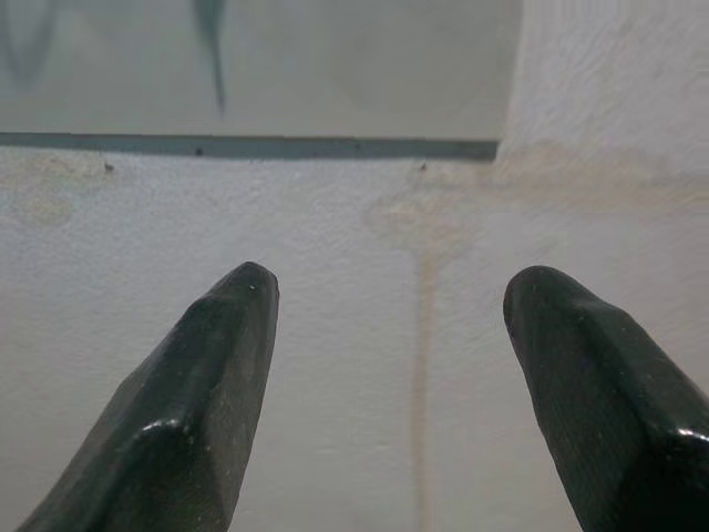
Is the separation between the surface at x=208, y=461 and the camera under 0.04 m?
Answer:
No
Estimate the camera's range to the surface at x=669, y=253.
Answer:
Roughly 0.227 m.
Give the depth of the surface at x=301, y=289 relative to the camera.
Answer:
Depth: 0.259 m.
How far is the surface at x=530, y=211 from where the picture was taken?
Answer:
I'd estimate 0.224 m.
